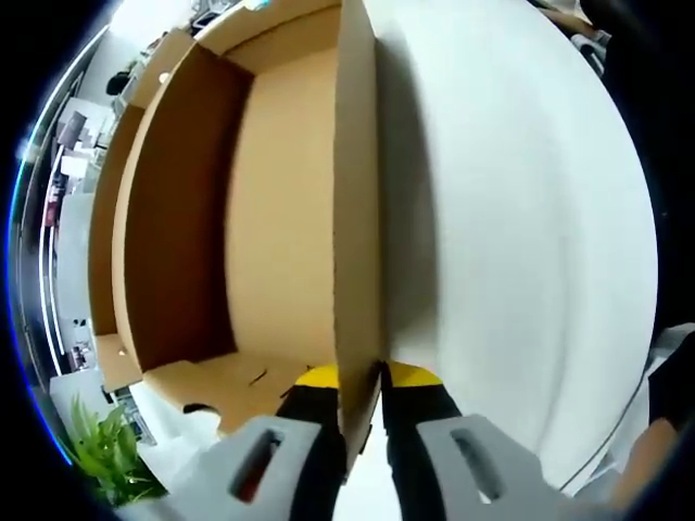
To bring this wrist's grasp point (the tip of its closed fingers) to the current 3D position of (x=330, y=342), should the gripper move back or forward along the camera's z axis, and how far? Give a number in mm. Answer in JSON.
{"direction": "forward", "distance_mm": 24}

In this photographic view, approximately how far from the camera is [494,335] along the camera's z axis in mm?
120

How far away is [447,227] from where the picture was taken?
0.128 meters

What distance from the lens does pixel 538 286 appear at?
0.370ft

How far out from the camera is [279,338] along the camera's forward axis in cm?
15.9

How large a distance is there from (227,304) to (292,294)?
0.240 ft

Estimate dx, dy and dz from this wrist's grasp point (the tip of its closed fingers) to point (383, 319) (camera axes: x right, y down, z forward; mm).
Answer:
(15, -15, 15)

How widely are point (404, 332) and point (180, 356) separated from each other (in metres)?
0.180

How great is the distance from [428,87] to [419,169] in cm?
7.3

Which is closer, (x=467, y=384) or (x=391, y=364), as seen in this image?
(x=391, y=364)

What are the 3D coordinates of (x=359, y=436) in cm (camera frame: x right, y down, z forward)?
(-0.2, 7.3, 7.6)

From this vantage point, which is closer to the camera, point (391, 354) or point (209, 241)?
point (391, 354)

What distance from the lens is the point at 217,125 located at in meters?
0.162

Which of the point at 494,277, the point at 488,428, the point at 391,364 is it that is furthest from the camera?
the point at 494,277

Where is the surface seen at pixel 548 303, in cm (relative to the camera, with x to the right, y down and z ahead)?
(11.9, 2.6, 11.0)

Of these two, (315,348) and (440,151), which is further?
(315,348)

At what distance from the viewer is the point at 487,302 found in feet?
0.400

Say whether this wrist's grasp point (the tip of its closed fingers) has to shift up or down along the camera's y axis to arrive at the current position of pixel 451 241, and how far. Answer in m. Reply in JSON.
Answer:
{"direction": "up", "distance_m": 0.063}

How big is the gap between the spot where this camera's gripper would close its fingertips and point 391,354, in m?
0.025

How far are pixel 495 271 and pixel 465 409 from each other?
97 millimetres

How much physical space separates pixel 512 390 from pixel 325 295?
5.83 inches

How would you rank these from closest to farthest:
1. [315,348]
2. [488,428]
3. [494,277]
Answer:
[488,428] < [494,277] < [315,348]

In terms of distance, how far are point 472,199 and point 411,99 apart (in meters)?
0.086

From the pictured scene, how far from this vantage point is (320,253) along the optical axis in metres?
0.150

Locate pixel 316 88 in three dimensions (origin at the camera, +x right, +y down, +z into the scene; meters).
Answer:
(-0.041, -0.148, 0.150)

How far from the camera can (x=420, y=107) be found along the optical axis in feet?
0.426

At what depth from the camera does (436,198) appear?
0.130m
